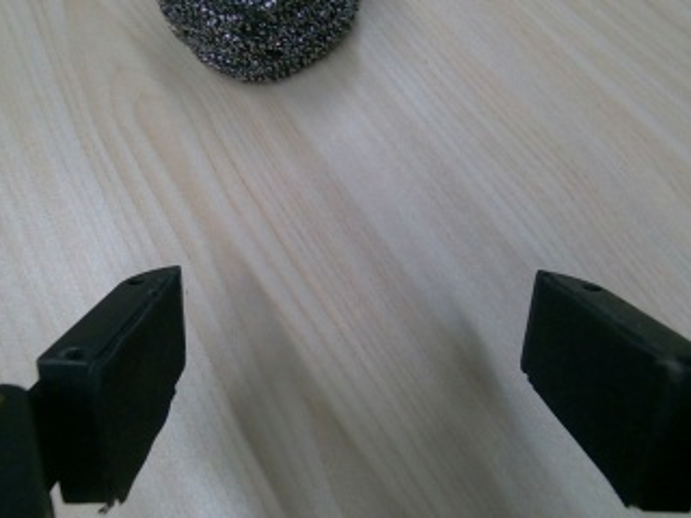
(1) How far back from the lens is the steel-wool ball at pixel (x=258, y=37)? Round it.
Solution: Roughly 5 in.
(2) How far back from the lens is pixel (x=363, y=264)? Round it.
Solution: Roughly 5 in.
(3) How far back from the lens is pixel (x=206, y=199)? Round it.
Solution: Roughly 5 in.
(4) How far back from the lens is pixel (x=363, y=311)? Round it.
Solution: Roughly 5 in.
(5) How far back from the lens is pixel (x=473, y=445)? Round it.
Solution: Roughly 5 in.
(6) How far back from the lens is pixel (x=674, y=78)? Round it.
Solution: Roughly 6 in.
